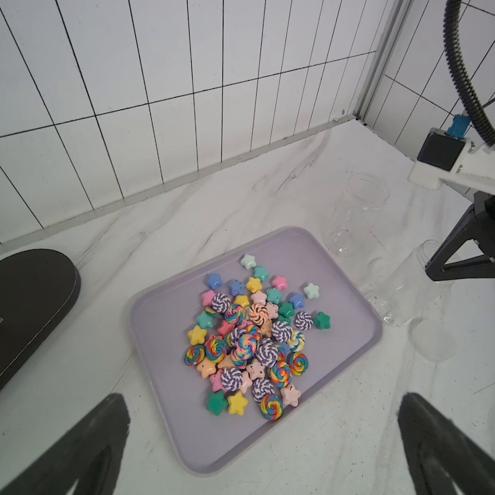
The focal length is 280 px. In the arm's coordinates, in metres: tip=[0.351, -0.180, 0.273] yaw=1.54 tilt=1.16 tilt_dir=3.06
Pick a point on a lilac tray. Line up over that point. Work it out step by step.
Lilac tray: pixel (174, 423)
Where the gripper would land: (227, 462)
Error right in the image ≈ -0.059 m
Error up in the image ≈ 0.031 m
Image right, in the arm's axes = (cos(yaw), sin(yaw)) = (cos(1.54), sin(1.54)) = (0.031, 1.000)
Image up, in the arm's axes = (-sin(yaw), cos(yaw)) = (-1.000, 0.031)
Move = error right * image right + error up * image up = -0.059 * (0.031, 1.000) + 0.031 * (-1.000, 0.031) = (-0.033, -0.058) m
Target = tip + move = (0.351, -0.180) + (-0.033, -0.058) = (0.318, -0.238) m
Distance to move = sqrt((-0.033)^2 + (-0.058)^2) = 0.067 m
Lined up already (within 0.02 m)? 0.067 >= 0.02, so no
